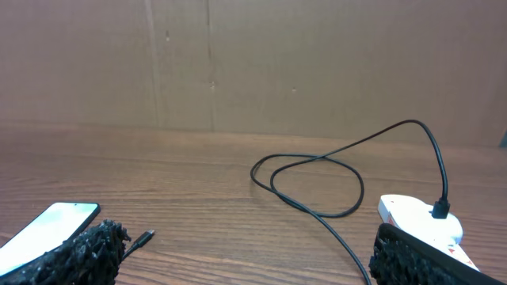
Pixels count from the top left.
Operator: In the direction the fingers point, how far is the phone ahead of the jaws? Answer in centimetres. Tell me briefly.
Robot: Approx. 20.3 centimetres.
Operator: How far is the phone displaced sideways from the gripper fingers? Answer in centimetres. Tell me briefly.
Robot: It's 26.1 centimetres to the left.
